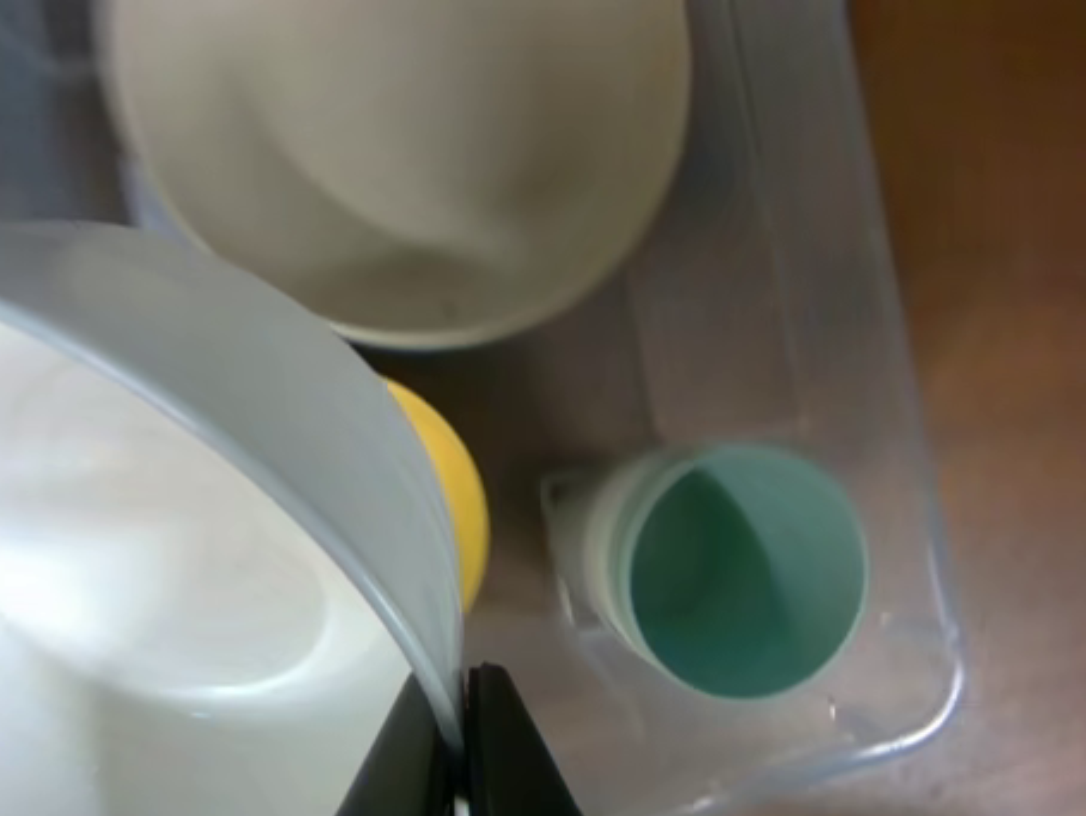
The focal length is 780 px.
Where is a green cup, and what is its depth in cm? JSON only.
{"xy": [711, 551], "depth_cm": 31.7}
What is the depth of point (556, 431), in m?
0.354
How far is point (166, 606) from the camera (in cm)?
14.4
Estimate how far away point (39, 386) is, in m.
0.125
